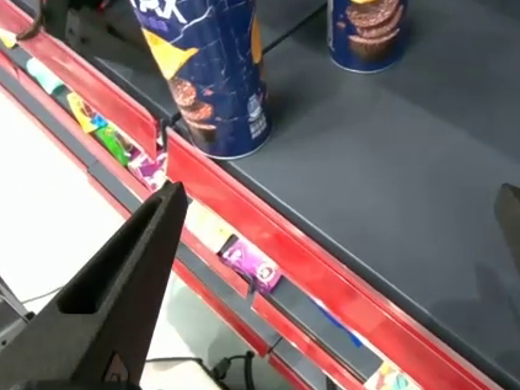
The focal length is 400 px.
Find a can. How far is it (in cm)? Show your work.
Location: (365, 14)
Endpoints: (327, 30), (405, 30)
Apparent span = 405 - 327 = 78 px
Real span ≈ 6.2 cm
Distance from the camera = focal length × real span / apparent span = 400 × 6.2 / 78 = 31.8 cm
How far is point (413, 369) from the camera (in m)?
0.239
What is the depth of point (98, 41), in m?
0.371
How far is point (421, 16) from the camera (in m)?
0.374
